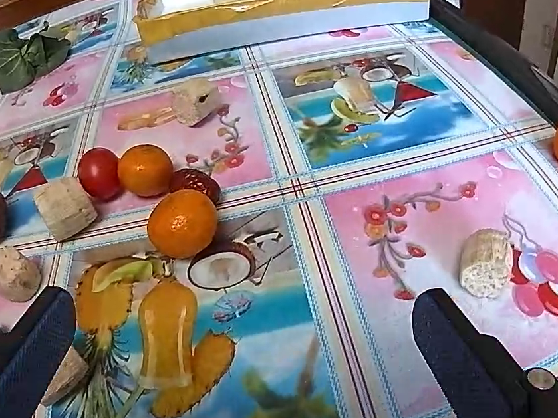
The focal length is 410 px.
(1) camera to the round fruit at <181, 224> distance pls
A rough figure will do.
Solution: I'd say 189 millimeters.
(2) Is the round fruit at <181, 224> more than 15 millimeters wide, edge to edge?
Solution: yep
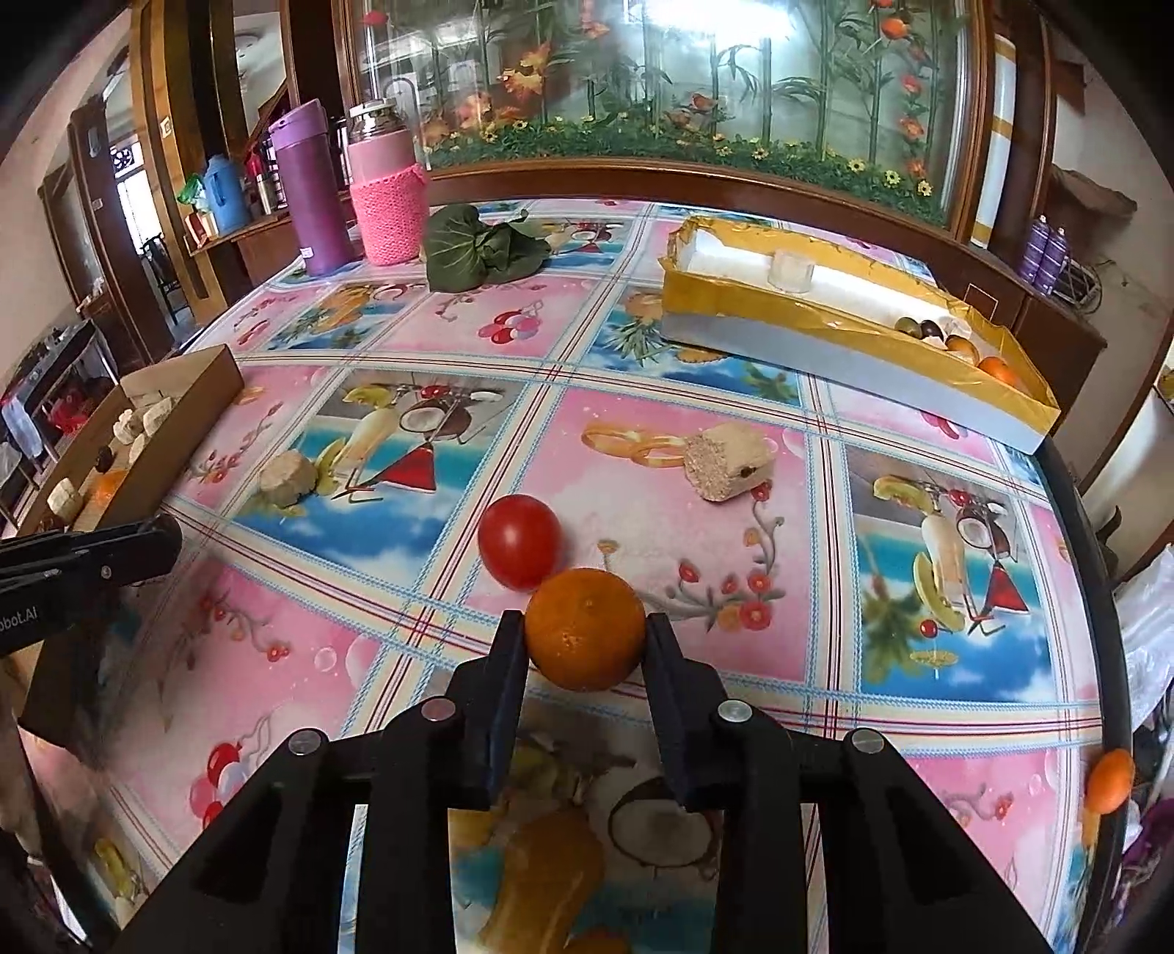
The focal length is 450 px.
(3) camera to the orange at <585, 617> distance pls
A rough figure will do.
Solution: I'd say 108 millimeters.
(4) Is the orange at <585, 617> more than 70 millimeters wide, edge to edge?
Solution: nope
